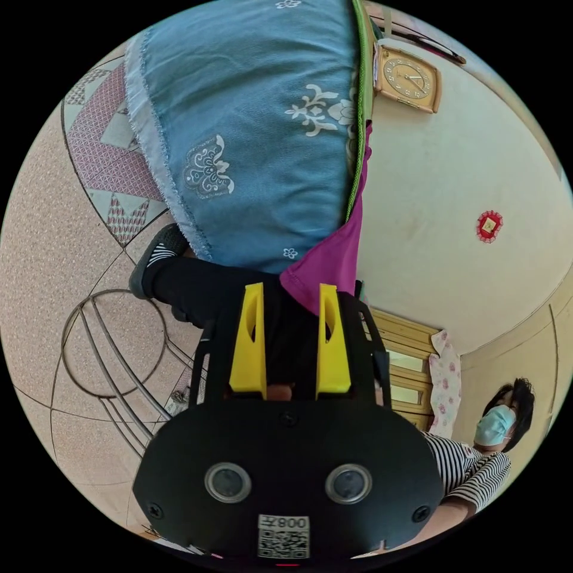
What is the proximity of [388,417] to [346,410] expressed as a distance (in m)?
0.017

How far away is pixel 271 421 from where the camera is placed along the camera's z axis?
0.149 feet

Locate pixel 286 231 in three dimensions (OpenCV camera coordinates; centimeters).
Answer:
(-0.7, -12.2, 32.2)

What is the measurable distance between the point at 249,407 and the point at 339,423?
31 millimetres

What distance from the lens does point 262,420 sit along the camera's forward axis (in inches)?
1.80

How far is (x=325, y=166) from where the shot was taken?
20.5 centimetres

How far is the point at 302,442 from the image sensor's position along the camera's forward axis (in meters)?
0.040

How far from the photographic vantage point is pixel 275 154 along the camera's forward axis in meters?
0.201

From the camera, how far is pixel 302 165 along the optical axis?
21.0cm

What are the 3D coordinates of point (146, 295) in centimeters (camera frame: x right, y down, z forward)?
(-48.5, 1.1, 44.1)

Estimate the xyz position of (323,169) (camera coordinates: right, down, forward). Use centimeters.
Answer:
(5.0, -18.3, 20.9)

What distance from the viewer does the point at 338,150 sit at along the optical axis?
0.180 meters

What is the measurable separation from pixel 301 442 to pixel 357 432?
0.062 feet

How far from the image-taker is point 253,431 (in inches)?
1.66

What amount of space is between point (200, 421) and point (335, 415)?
4.7 centimetres

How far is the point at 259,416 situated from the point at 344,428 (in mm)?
29

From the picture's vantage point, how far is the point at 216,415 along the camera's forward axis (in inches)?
1.79
